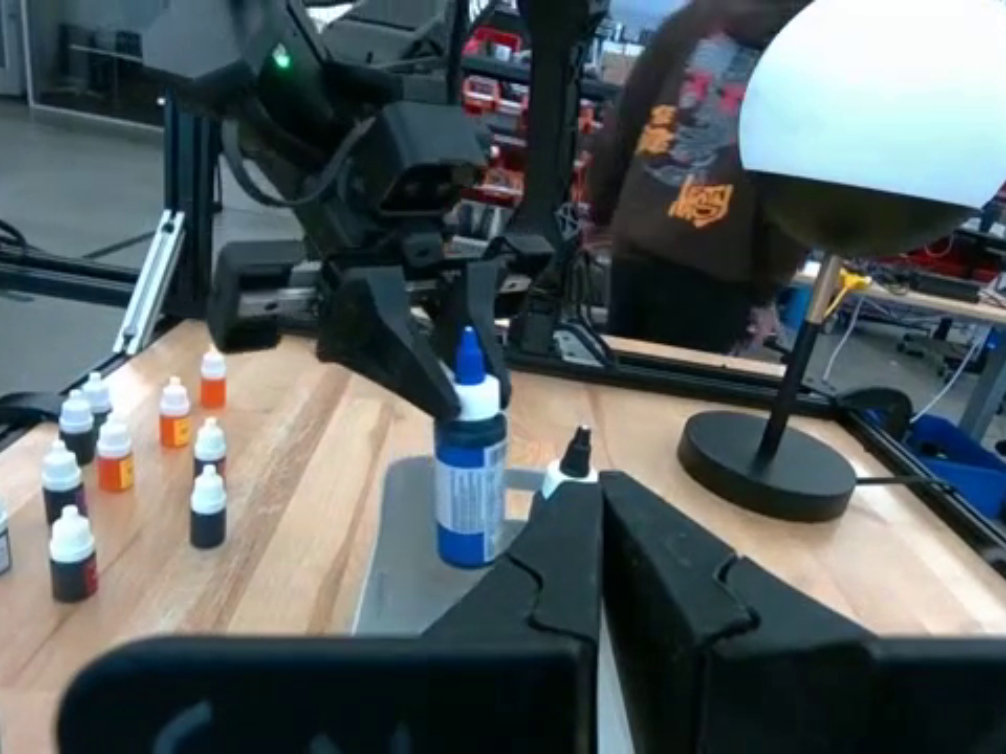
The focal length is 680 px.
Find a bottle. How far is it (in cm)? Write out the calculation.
Position in the image: (470, 438)
Edges: (470, 327), (470, 566)
Size in the image = 566 - 327 = 239 px
True size: about 11.5 cm
Depth = focal length * true size / size in the image = 680 * 11.5 / 239 = 32.7 cm
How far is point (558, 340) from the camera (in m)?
0.747
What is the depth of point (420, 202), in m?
0.325
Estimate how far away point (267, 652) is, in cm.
3.5
